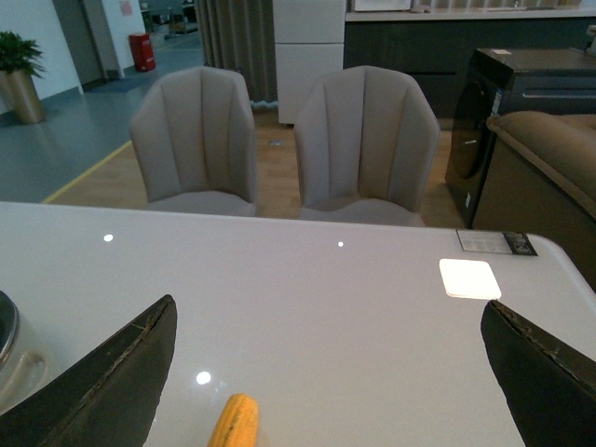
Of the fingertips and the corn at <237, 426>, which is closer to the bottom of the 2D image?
The corn at <237, 426>.

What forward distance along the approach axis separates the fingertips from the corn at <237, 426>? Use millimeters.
About 144mm.

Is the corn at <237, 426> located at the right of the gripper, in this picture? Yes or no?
No.

